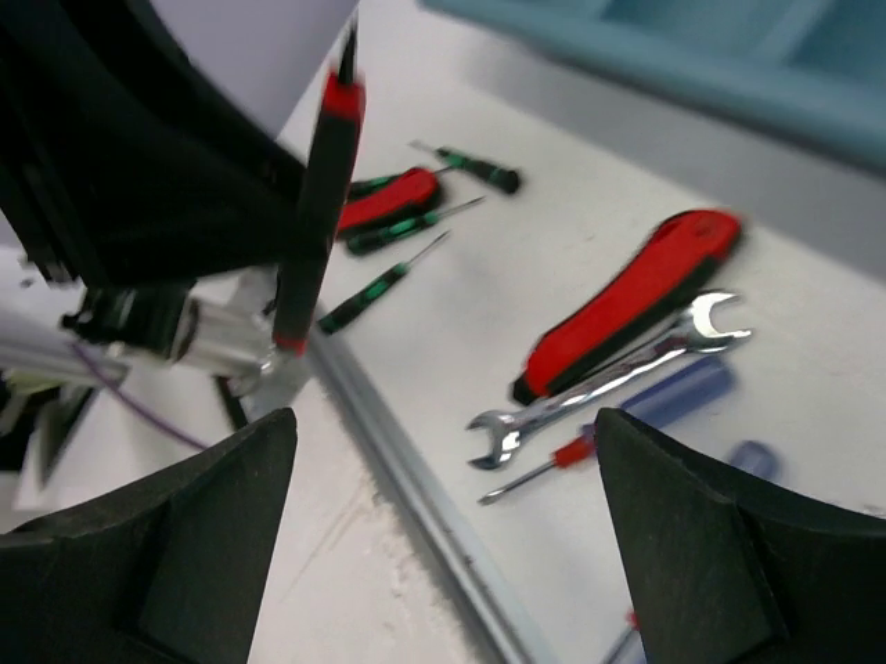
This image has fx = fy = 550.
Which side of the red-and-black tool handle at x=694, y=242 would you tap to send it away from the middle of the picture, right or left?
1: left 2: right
1: left
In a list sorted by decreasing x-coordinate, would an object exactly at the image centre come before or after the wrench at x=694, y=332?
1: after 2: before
1: after
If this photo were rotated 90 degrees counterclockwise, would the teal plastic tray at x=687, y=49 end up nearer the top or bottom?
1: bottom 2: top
2: top
